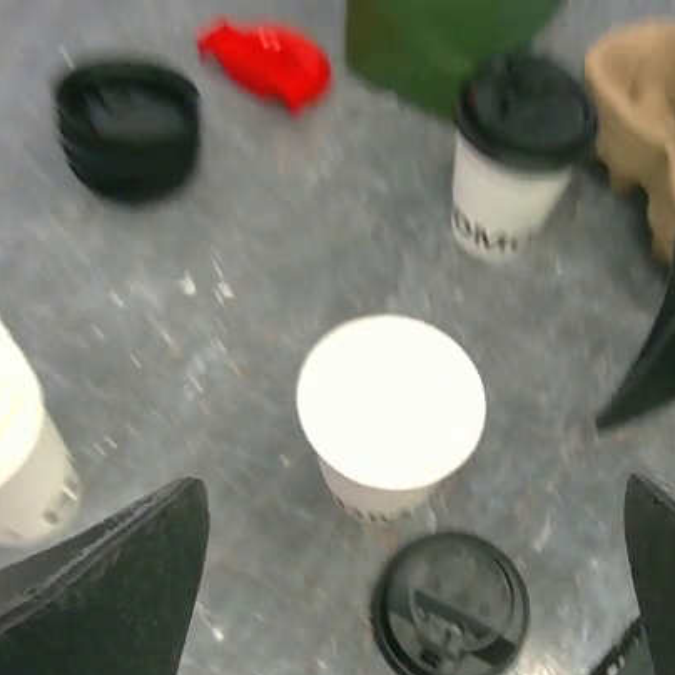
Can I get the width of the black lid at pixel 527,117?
Approximately 8.2 centimetres

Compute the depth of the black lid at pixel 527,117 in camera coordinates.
Approximately 42.3 centimetres

